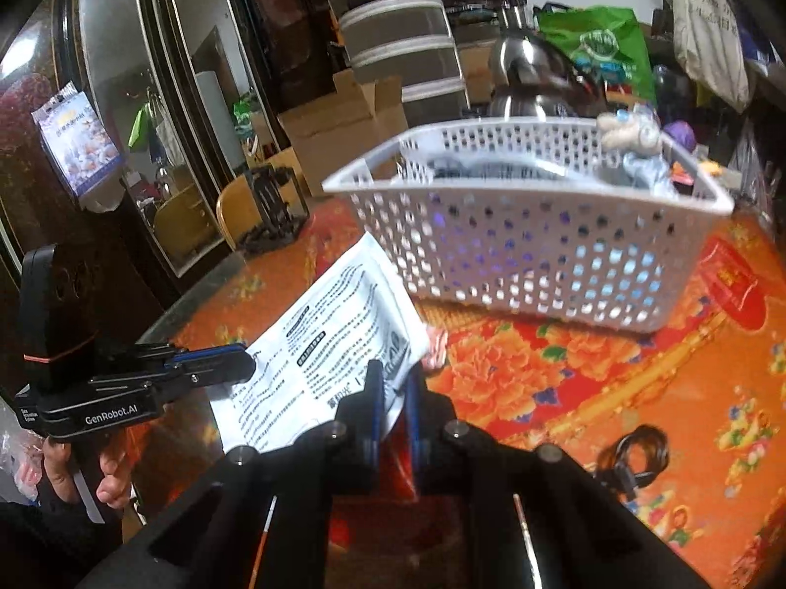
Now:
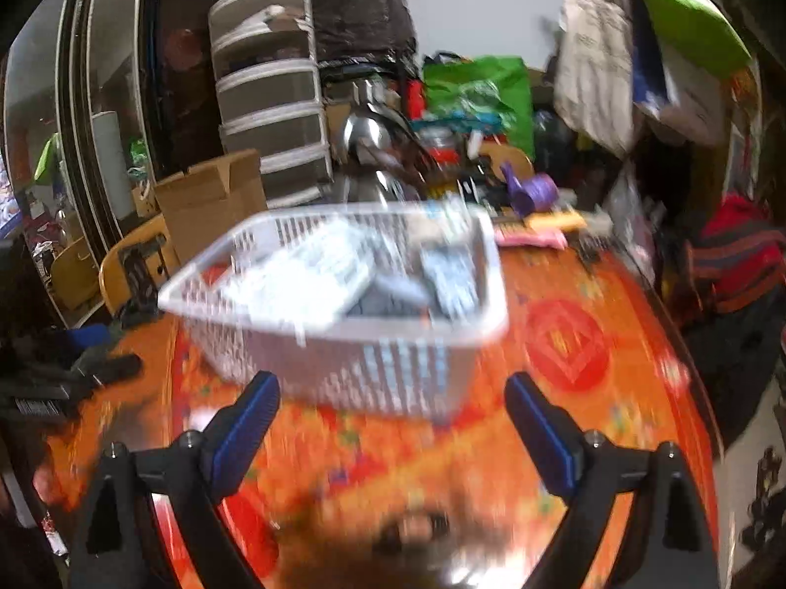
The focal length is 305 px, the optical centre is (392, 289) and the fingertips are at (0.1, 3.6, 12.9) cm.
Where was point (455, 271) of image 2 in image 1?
[655, 170]
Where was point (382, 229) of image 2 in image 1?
[563, 140]
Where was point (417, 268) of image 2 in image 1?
[607, 173]
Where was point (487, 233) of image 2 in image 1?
[674, 143]
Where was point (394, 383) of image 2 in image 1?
[615, 276]
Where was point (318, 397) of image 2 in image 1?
[513, 306]
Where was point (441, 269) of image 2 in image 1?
[642, 166]
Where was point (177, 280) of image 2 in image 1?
[345, 171]
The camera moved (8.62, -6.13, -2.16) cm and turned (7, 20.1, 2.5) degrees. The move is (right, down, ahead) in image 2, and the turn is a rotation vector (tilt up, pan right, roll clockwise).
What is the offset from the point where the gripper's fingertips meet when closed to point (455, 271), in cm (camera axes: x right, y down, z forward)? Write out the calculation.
Match in image 1: (655, 170)
Lens distortion: too large to triangulate
Estimated depth ≈ 25.4 cm
Right of the camera = (x - centre x) * depth / focal length = (455 - 392) * 25.4 / 305 = 5.2 cm
Down from the camera = (y - centre y) * depth / focal length = (271 - 289) * 25.4 / 305 = -1.5 cm
From the fingertips = (right, down, depth) - fingertips = (5.2, -1.5, 25.4) - (0.1, 3.6, 12.9) = (5.1, -5.1, 12.5) cm
If I closed now, would that point be between the fingertips? no
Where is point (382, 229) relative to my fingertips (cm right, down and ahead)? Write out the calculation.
Match in image 1: (563, 140)
Lens distortion: too large to triangulate
Estimated depth ≈ 36.0 cm
Right of the camera = (x - centre x) * depth / focal length = (382 - 392) * 36.0 / 305 = -1.2 cm
Down from the camera = (y - centre y) * depth / focal length = (229 - 289) * 36.0 / 305 = -7.1 cm
From the fingertips = (right, down, depth) - fingertips = (-1.2, -7.1, 36.0) - (0.1, 3.6, 12.9) = (-1.3, -10.7, 23.1) cm
If I closed now, would that point be between the fingertips? no
